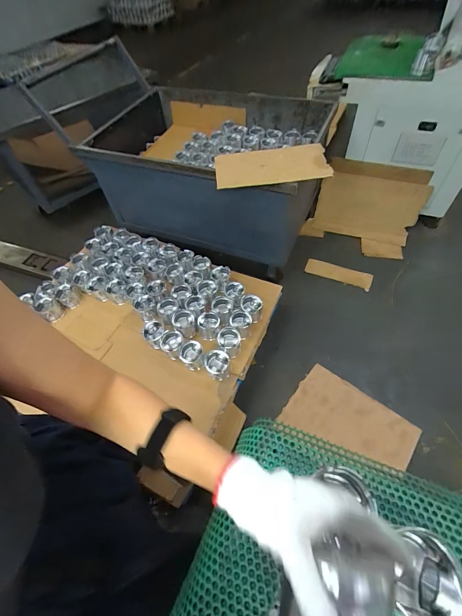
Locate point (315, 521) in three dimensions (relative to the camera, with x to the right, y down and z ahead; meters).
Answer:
(0.073, 0.186, 0.249)

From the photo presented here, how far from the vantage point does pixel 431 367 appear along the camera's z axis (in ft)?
4.944

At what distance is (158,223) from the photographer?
1.627m

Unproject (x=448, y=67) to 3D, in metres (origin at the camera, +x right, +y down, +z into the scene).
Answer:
(1.058, -1.166, 1.390)

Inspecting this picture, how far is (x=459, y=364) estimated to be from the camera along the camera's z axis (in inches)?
57.69

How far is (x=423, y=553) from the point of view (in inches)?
14.67

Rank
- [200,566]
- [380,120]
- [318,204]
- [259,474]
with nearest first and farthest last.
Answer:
[259,474], [200,566], [380,120], [318,204]

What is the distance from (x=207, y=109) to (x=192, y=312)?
1.279 m

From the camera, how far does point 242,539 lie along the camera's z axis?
1.379 feet

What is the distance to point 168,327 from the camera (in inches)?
48.17

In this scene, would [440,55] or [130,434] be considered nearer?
[130,434]

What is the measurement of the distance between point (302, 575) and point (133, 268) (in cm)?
135.2

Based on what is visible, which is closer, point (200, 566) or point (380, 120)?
point (200, 566)

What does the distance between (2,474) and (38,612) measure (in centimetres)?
24.2

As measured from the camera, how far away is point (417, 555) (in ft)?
1.225

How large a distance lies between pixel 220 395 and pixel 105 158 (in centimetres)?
123.6

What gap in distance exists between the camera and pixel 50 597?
12.34 inches

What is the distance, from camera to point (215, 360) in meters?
1.099

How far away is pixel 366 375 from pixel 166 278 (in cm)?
119.2

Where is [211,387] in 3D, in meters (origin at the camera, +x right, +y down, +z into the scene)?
(-0.076, 0.312, 1.125)

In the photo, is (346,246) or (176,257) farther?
(346,246)

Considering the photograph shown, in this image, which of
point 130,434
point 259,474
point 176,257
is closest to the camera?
point 259,474

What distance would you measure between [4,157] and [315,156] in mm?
1697
